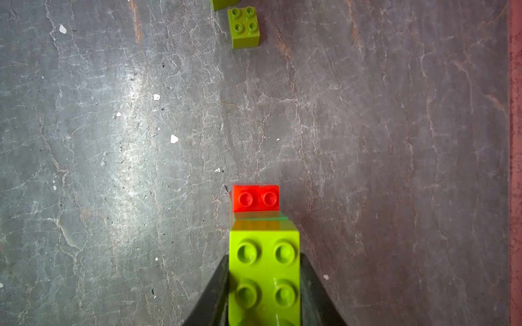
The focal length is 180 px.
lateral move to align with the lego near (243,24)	Left: 1.9 centimeters.
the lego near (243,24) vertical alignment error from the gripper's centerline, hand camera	Up: 12.2 centimeters.
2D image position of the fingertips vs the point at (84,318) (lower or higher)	Higher.
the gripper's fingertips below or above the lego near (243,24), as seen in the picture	Below.
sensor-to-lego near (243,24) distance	20.4 centimeters.
